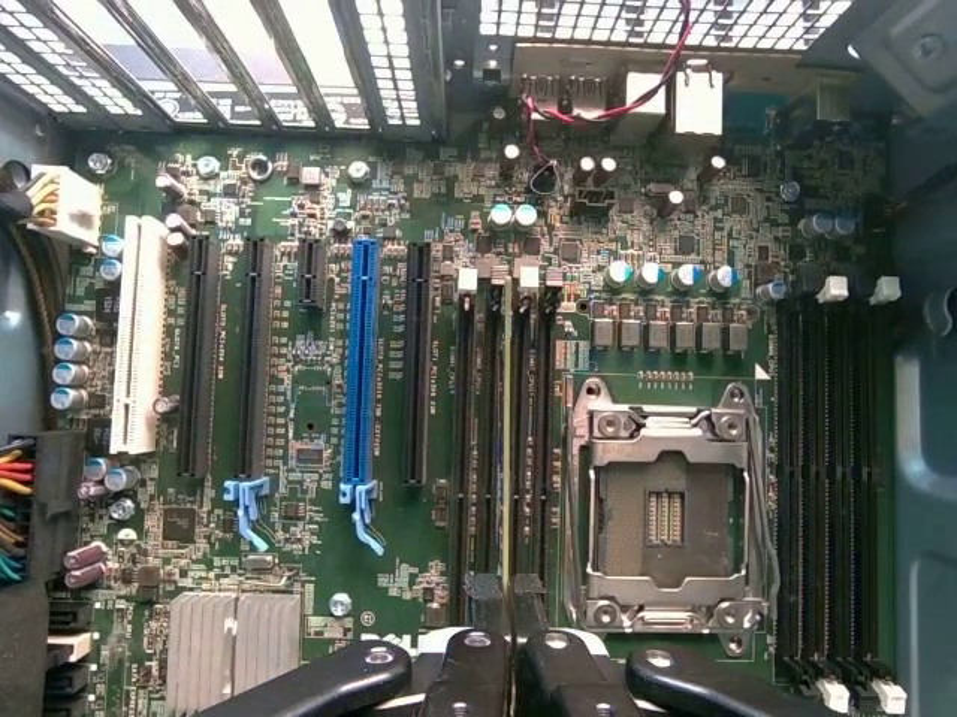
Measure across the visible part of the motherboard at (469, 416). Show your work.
True span ~ 31.5 cm
Edge pixels: (67, 427), (888, 405)
Span in pixels = sqrt((888 - 67)**2 + (427 - 405)**2) = 821 px
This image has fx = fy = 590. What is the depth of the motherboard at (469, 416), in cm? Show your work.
Depth = focal length * true span / span in pixels = 590 * 31.5 / 821 = 22.6 cm
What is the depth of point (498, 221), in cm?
22.1
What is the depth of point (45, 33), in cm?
16.8
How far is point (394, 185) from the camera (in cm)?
22.9
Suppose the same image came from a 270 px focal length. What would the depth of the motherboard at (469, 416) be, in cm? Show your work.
Depth = focal length * true span / span in pixels = 270 * 31.5 / 821 = 10.4 cm
